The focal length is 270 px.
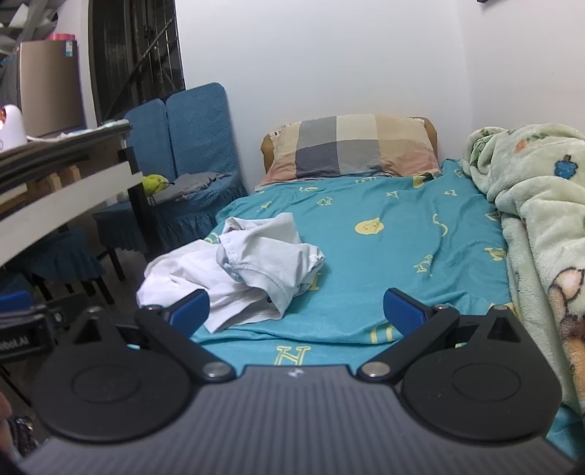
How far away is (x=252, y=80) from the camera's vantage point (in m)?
1.339

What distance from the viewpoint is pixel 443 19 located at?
99.3 cm

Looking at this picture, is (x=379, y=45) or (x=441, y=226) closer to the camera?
(x=441, y=226)

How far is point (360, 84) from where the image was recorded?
1258mm

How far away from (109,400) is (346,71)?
1.505 m

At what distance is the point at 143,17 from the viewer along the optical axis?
129.3cm

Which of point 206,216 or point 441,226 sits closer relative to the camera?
point 441,226

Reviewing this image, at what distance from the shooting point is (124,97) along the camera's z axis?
1.545 meters

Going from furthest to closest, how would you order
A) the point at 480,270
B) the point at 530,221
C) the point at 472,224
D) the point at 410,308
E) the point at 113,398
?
the point at 472,224 > the point at 480,270 > the point at 530,221 > the point at 410,308 > the point at 113,398

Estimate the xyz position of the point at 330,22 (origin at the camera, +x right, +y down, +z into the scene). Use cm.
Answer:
(17.6, -109.0, 113.7)

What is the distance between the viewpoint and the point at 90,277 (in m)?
1.018

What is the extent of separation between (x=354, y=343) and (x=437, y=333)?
0.276m

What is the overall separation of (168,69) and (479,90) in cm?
188.1

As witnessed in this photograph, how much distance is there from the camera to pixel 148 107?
1.365 m

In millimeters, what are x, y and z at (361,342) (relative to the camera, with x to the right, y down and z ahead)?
(79, 144, 310)

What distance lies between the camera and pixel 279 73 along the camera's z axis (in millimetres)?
1302

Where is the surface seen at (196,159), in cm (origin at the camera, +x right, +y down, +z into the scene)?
(-58.6, -39.3, 147.2)

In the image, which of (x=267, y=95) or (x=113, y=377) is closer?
(x=113, y=377)

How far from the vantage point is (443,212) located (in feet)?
2.122

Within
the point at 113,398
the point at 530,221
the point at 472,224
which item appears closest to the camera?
the point at 113,398

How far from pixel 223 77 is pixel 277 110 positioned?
385 mm

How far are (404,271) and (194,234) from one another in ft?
3.372

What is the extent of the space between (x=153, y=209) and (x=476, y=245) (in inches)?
48.35
